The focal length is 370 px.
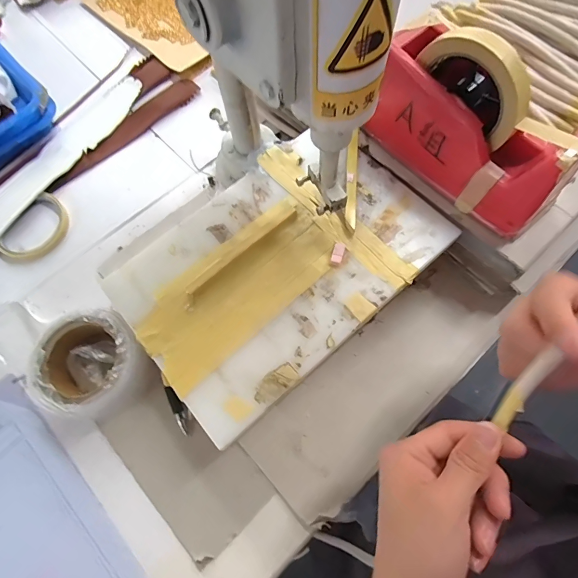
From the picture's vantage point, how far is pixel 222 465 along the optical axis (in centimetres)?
35.3

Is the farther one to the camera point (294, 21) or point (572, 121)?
point (572, 121)

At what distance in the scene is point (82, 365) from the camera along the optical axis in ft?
1.225

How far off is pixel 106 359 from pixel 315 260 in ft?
0.764

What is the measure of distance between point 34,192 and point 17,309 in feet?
0.489

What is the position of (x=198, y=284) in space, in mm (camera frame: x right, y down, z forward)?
(-85, -4, 352)

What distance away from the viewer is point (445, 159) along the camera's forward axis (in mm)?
343

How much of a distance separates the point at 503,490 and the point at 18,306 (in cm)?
49.0

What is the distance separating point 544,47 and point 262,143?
0.997ft

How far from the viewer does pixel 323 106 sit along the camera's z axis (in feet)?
0.727

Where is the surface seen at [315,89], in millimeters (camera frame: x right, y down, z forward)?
(15, -114, 213)

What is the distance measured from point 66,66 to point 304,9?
544mm

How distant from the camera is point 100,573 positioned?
0.328m

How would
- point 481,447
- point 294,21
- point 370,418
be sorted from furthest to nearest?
point 370,418 > point 481,447 > point 294,21

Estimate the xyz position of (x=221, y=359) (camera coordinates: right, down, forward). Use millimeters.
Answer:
(-60, 63, 332)

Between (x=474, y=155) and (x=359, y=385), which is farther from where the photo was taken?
(x=359, y=385)

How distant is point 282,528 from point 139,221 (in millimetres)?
367

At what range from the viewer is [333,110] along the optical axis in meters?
0.223

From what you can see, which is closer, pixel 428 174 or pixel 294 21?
pixel 294 21

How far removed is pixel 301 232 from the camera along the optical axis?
372mm

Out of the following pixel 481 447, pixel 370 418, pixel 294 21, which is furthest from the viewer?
pixel 370 418

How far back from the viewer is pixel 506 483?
23.9 centimetres

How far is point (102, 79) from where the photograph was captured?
1.745 ft
